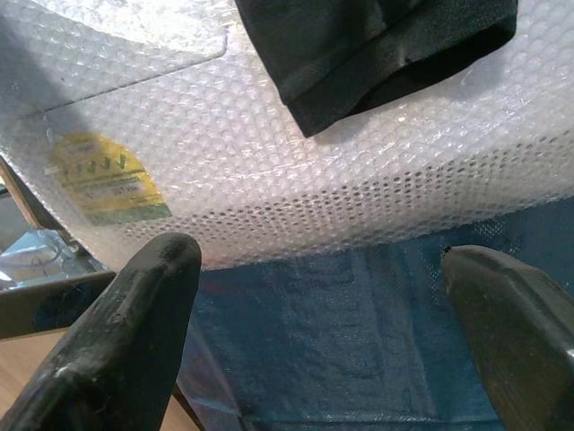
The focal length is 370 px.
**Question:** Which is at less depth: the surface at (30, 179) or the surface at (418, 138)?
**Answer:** the surface at (418, 138)

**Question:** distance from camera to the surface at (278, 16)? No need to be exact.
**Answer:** 7 inches

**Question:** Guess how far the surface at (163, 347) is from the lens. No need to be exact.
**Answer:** 3 inches

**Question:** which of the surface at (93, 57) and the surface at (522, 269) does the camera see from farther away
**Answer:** the surface at (93, 57)

